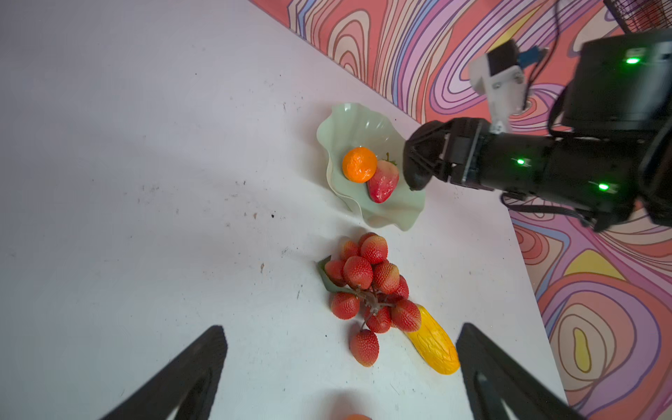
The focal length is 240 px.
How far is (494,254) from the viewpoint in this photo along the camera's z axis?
63.5cm

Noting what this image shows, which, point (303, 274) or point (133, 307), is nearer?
point (133, 307)

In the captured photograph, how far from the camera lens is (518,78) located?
255 mm

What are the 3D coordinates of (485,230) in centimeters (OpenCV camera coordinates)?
(41.5, 6.2, 65.8)

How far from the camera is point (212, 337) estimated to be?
0.284 feet

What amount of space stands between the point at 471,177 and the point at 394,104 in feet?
1.554

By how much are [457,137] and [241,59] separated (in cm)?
36.2

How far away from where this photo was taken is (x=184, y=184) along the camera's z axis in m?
0.275

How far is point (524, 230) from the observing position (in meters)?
0.809

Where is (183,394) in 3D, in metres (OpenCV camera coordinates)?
(-0.047, 0.053, 0.071)

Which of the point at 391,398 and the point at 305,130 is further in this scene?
the point at 305,130

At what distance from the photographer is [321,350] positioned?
11.44 inches

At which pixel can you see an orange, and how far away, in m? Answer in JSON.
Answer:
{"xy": [359, 164], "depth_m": 0.398}

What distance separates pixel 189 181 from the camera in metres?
0.280

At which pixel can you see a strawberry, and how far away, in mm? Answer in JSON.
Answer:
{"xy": [382, 181], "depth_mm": 418}

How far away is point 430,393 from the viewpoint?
0.355m

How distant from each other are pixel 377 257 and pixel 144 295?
25.3 cm

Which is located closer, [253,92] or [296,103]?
[253,92]

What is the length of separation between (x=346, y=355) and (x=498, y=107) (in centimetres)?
33.7
